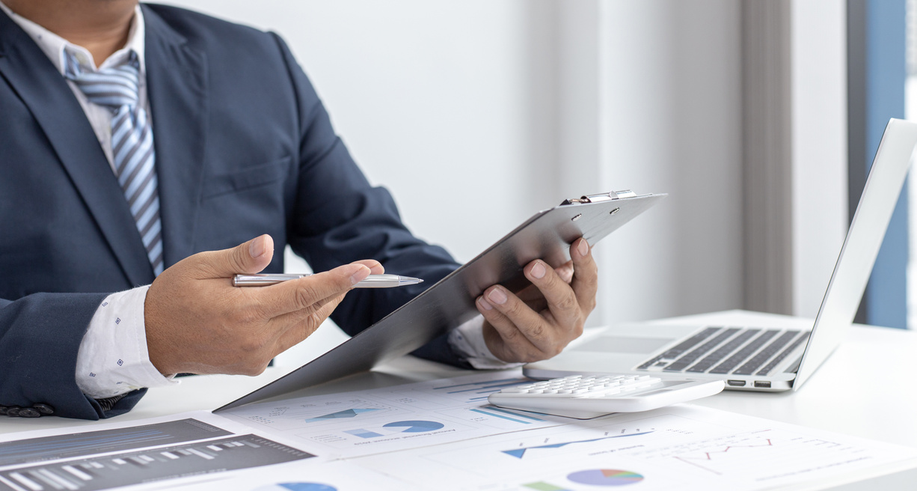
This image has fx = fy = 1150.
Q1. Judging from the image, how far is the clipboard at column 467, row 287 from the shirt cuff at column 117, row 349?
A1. 22.4 centimeters

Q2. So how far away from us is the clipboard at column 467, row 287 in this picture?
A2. 75.8 centimeters

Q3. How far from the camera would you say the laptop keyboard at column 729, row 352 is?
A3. 88.6 centimeters

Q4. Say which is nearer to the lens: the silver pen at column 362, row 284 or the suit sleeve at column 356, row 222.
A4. the silver pen

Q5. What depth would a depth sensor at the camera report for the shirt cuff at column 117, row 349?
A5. 71.0 centimeters

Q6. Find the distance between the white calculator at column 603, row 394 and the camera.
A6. 69.1 centimeters

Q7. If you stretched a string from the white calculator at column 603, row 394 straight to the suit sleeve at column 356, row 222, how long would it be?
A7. 48.6 centimeters

